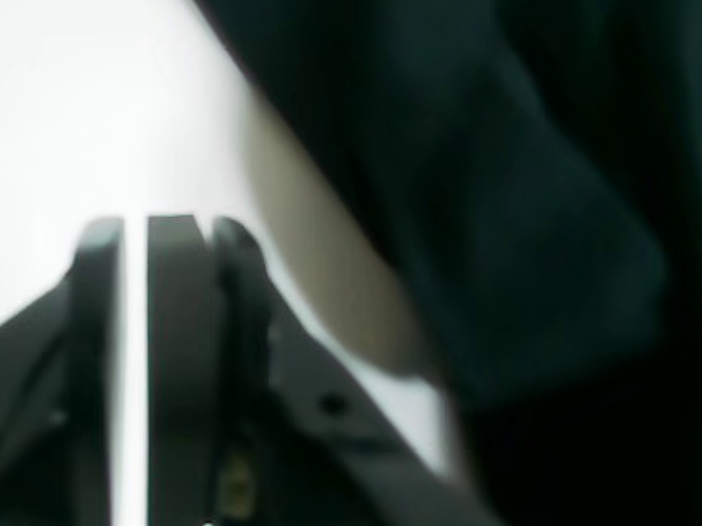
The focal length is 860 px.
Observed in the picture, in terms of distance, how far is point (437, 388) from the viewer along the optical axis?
22.5 cm

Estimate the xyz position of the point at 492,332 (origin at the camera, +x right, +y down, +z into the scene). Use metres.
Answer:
(0.034, 0.018, 0.230)

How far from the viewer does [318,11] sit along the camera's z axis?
22.5cm

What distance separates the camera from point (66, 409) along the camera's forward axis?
86mm

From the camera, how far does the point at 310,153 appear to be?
21.8cm

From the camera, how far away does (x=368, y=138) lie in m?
0.223

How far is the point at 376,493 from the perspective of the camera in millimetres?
74

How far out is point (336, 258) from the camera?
0.705 ft

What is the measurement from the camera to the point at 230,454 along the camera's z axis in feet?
0.322

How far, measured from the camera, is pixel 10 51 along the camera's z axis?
0.551ft
